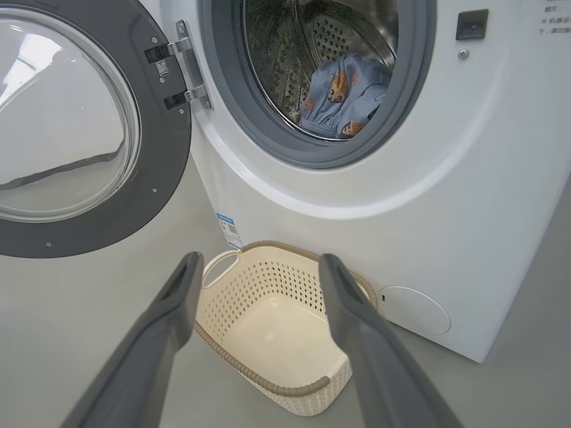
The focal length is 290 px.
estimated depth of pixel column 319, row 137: 48.0 cm
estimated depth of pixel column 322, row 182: 44.7 cm
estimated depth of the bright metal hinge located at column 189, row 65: 45.5 cm
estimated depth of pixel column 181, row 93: 46.8 cm
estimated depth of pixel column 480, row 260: 34.3 cm
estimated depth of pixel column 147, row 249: 84.6 cm
